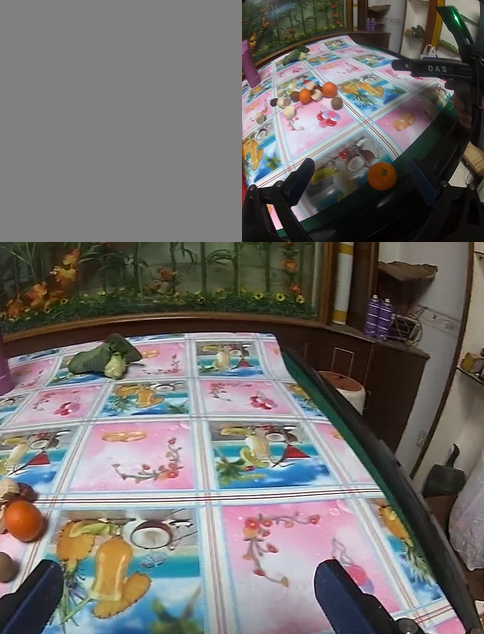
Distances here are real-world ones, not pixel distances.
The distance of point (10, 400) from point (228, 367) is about 42 centimetres.
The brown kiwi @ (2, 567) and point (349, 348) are 150 centimetres apart.
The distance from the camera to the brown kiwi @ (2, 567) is 15 centimetres.
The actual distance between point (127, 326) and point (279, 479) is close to 119 centimetres.
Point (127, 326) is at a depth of 120 centimetres.
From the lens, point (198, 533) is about 22 centimetres away.
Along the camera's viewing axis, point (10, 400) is 41 centimetres out.
